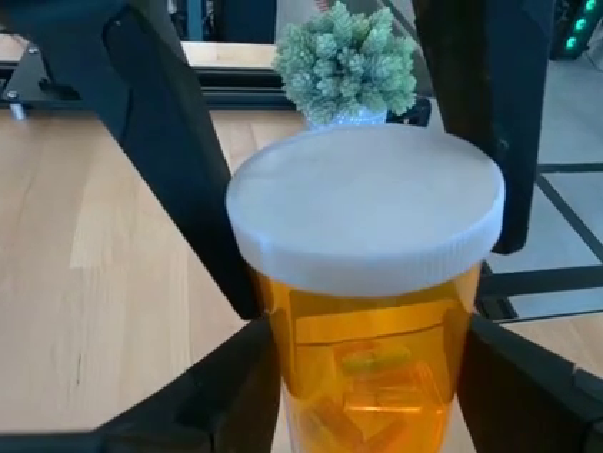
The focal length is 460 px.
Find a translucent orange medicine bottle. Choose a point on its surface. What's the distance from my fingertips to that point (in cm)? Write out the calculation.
Where the fingertips would meet: pixel (375, 331), depth ≈ 10.9 cm
Translucent orange medicine bottle: pixel (365, 205), depth ≈ 8.1 cm
Forward = object depth − fingertip depth = 8.1 − 10.9 = -2.8 cm
Right of the fingertips ≈ -0.5 cm
Down from the fingertips ≈ -2.7 cm
Total distance = √(forward² + right² + down²) = √((-2.8)² + (-0.5)² + (-2.7)²) = 3.9 cm
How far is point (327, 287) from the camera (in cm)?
7.4
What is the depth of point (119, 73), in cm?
7.6
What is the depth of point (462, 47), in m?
0.09
